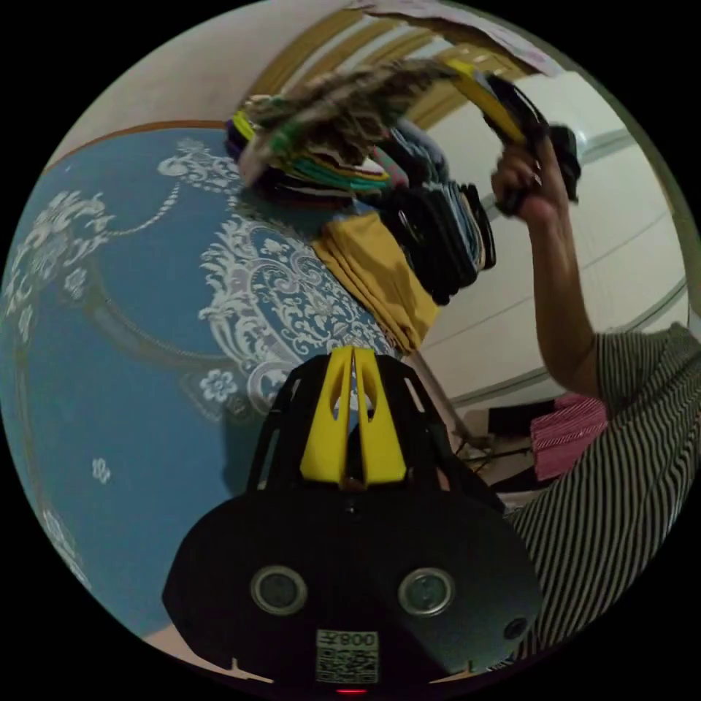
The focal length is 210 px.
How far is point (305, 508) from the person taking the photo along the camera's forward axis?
0.047m

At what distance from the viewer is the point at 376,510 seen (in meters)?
0.047

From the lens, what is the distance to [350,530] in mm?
42

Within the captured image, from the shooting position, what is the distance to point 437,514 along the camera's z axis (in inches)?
1.75

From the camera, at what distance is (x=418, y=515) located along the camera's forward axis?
4.5 cm

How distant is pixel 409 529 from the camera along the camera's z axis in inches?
1.65

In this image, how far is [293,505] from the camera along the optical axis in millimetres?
47

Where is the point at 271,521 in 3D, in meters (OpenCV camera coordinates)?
(-0.023, 0.045, 0.043)

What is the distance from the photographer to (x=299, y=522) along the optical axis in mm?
43

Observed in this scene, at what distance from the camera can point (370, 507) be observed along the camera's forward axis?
48 mm
